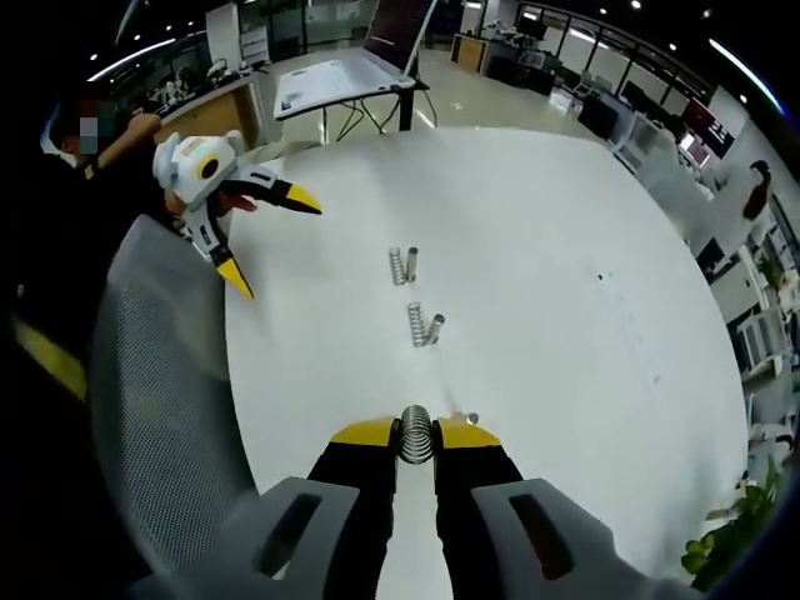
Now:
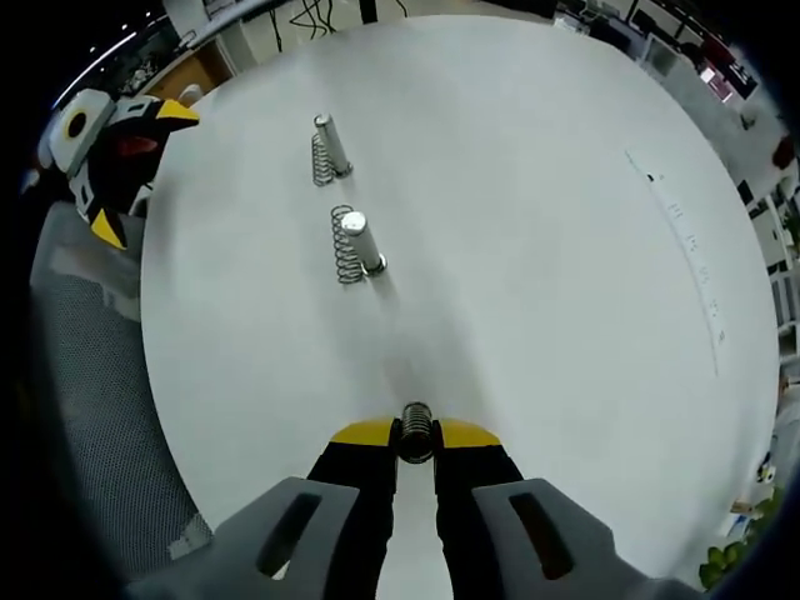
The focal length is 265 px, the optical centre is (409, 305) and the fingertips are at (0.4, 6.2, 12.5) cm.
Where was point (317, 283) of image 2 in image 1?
[382, 338]
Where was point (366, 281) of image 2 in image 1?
[424, 347]
